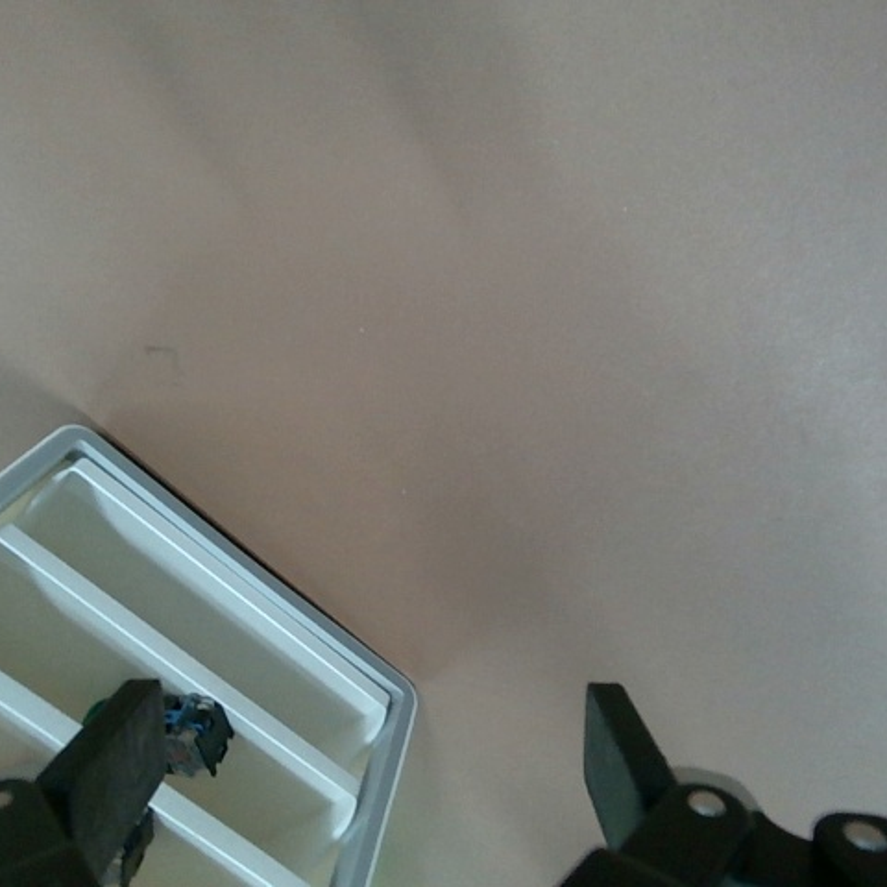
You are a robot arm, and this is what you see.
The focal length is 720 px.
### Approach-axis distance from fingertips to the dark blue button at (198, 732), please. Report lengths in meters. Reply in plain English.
Measured along the approach axis, the fingertips are short of the dark blue button at (198, 732) by 0.215 m.

